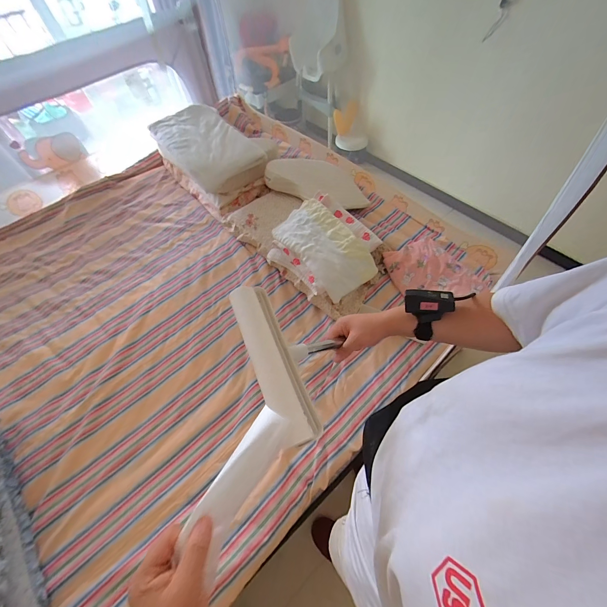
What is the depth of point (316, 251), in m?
1.003
